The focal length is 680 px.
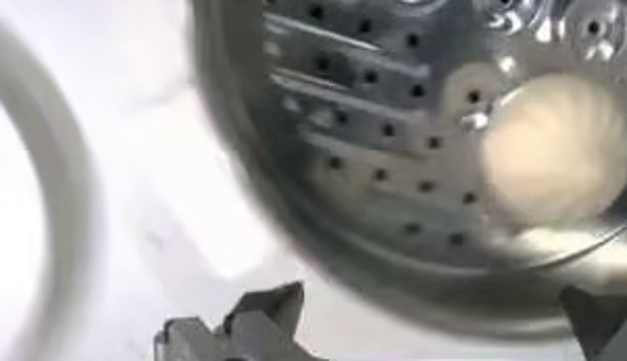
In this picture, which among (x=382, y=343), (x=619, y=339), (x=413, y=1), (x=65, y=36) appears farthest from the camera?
(x=382, y=343)

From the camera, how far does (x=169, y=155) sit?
0.487 m

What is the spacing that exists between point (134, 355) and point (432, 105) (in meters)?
0.306

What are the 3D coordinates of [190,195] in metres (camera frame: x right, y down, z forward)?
(-0.084, 0.009, 0.494)

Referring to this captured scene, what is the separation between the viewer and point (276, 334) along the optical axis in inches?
6.88

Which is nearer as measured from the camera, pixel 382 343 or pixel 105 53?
pixel 105 53

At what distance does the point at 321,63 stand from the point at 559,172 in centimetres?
12.5

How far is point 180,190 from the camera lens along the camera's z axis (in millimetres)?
493

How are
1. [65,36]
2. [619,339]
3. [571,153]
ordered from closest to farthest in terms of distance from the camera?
1. [619,339]
2. [571,153]
3. [65,36]

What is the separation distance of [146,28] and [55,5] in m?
0.058

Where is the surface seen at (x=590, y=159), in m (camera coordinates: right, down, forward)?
(0.128, -0.009, 0.301)

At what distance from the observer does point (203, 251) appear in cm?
50.4

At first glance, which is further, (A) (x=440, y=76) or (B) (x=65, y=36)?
(B) (x=65, y=36)

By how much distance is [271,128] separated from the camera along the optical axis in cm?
34.1

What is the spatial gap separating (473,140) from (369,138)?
0.054m

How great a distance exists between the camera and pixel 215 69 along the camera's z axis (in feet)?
0.899

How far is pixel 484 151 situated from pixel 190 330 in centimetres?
19.5

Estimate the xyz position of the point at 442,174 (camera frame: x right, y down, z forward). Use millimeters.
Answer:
(67, -3, 349)

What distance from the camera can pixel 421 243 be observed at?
35.8 centimetres

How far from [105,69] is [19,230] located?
0.119m

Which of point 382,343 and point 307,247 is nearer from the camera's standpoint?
point 307,247

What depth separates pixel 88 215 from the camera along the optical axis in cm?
49.4

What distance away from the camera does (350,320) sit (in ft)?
1.710
